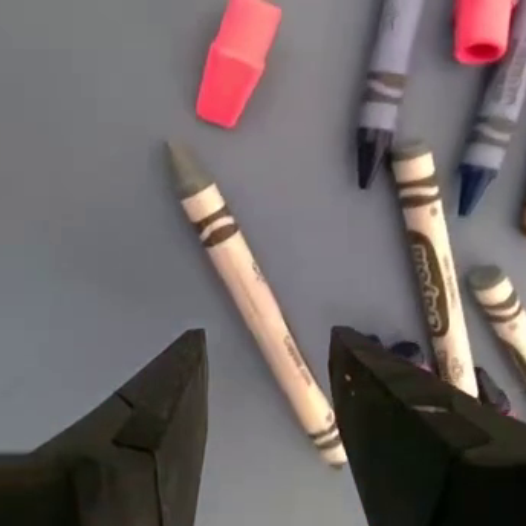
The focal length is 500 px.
Depth to the white-wrapped crayon near 243,291, please. Roughly is fine. -> approximately 109 mm
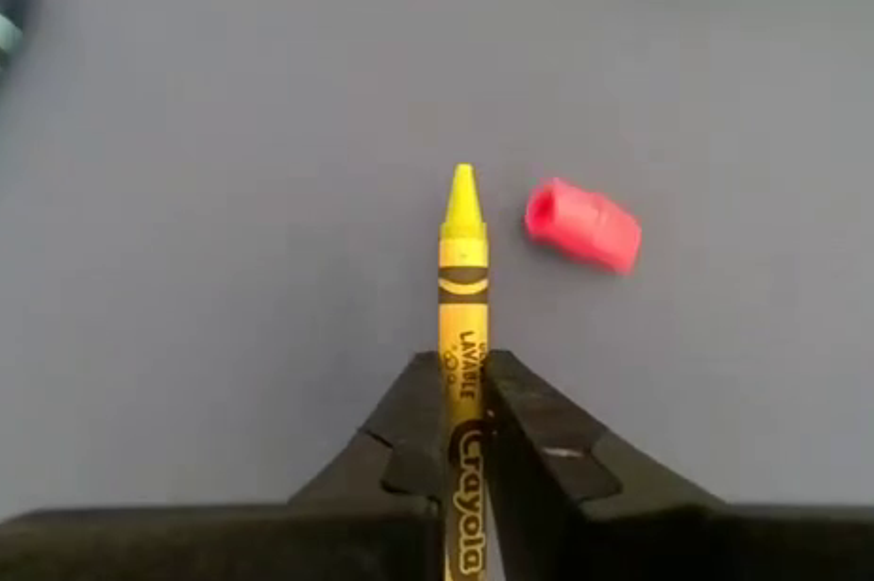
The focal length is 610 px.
Depth to the yellow crayon near 461,282, please. Roughly is fine. -> approximately 103 mm
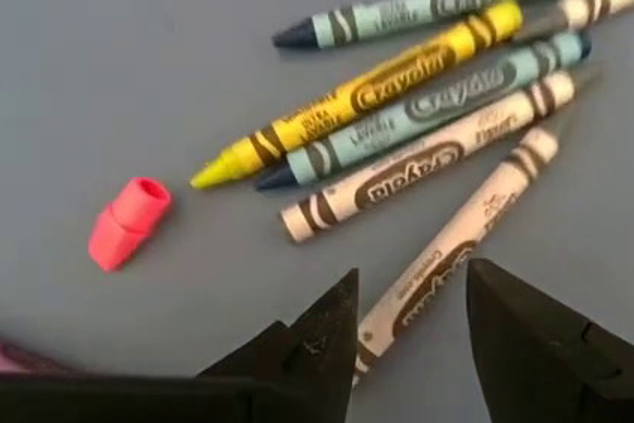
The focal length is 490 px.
Depth to the pink stub near 129,219, please. Roughly is fine. -> approximately 113 mm
